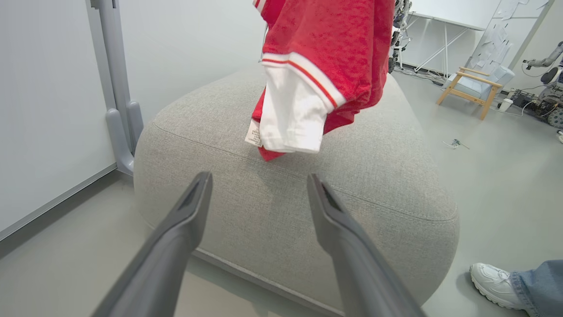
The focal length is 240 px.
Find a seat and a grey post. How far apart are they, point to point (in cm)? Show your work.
Seat: at (281, 219), depth ≈ 34.4 cm
Grey post: at (119, 111), depth ≈ 61.7 cm
Gap across the image ≈ 45.5 cm
Depth gap = 61.7 - 34.4 = 27.3 cm
Distance = √(gap across the image² + depth gap²) = √(45.5² + 27.3²) = 53.1 cm
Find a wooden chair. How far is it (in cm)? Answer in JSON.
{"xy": [475, 87], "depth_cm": 198.5}
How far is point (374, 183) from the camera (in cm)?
33.0
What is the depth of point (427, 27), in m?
3.145
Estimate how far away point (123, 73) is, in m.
0.601
